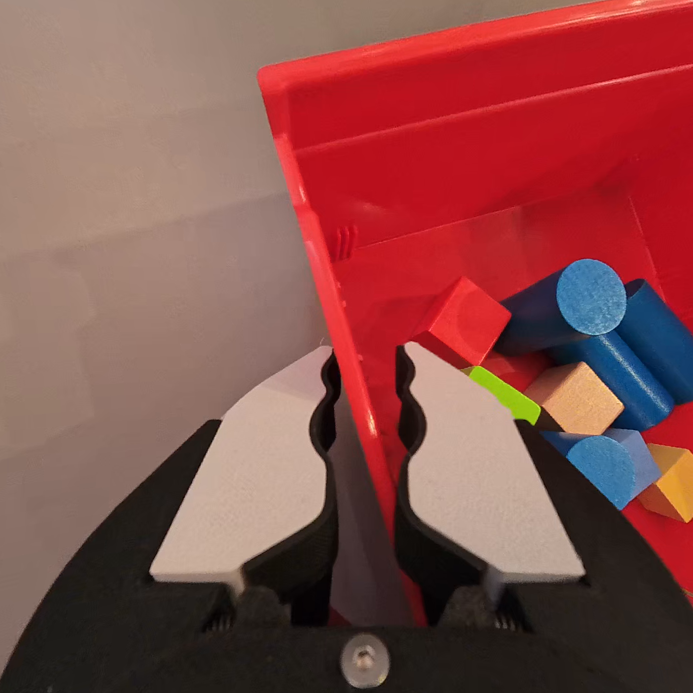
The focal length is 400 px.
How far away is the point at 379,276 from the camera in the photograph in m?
0.20

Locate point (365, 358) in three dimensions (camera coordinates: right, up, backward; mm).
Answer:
(10, -7, -197)

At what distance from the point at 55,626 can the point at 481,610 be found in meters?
0.06

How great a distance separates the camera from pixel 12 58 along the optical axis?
0.668 ft

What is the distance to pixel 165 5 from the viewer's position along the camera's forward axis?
217mm

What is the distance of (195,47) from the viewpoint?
215 millimetres

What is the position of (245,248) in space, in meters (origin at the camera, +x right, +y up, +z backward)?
(-0.047, 0.046, -0.202)

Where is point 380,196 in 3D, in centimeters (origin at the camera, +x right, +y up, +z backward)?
(1.4, 5.9, -16.7)

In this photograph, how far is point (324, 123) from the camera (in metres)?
0.12

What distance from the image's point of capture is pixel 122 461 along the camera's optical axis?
18.0 cm

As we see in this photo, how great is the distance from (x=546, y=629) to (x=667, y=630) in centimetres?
1.7

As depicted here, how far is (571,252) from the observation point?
8.58 inches

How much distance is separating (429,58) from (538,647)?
0.429 feet

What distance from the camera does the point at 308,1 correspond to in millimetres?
227

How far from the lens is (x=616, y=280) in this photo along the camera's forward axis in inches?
5.96

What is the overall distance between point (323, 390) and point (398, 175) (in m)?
0.10

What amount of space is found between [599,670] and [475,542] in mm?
22
